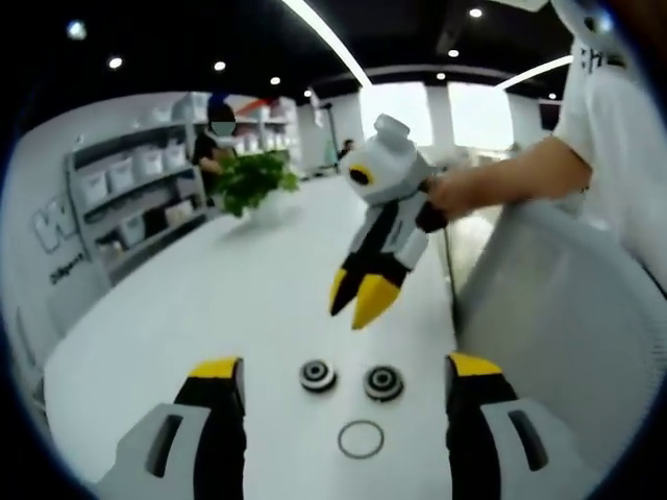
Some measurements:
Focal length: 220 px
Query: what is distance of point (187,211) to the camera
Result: ~80.8 in
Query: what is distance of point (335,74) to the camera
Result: ~135.1 in
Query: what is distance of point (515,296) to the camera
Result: ~7.9 in
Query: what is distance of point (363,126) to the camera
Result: ~175.9 in
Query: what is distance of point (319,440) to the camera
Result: ~6.6 in
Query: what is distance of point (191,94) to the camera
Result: ~60.2 in
